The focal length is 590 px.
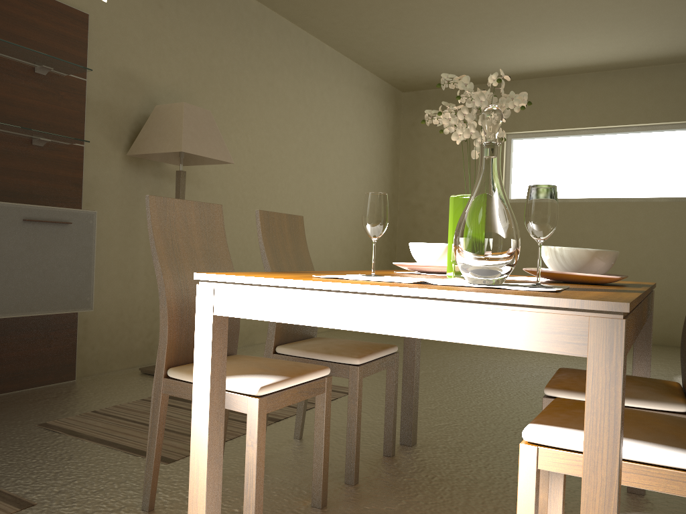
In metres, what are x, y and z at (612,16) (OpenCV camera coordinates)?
(2.34, -2.09, 5.15)

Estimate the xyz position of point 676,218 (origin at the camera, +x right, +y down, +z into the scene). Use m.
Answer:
(3.52, -0.41, 6.26)

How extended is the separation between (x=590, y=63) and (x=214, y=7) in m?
4.07

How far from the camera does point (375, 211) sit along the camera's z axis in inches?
63.6

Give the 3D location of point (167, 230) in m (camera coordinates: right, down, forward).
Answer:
(-0.58, -0.09, 1.96)

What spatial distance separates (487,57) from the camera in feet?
20.8

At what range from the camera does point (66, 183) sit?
356 cm

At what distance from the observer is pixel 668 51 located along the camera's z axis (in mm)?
5945

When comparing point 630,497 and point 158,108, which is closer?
point 630,497

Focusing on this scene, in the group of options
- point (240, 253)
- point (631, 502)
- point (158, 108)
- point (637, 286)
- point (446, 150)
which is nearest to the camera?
point (637, 286)

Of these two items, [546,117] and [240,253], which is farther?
[546,117]

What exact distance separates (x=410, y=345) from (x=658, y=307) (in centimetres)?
478

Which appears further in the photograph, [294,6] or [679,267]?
[679,267]

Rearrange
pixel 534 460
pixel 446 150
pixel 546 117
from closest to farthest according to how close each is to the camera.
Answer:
pixel 534 460 → pixel 546 117 → pixel 446 150

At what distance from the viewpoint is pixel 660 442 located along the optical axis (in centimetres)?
127

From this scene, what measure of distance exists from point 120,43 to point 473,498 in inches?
137

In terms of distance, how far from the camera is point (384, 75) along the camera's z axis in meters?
7.13

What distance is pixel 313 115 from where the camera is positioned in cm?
597

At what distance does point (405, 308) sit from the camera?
1.23m

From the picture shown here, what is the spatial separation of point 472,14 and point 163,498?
470cm

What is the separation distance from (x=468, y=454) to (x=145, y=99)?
3123 mm

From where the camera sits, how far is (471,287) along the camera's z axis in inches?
52.5

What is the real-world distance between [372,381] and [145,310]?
1.67 m
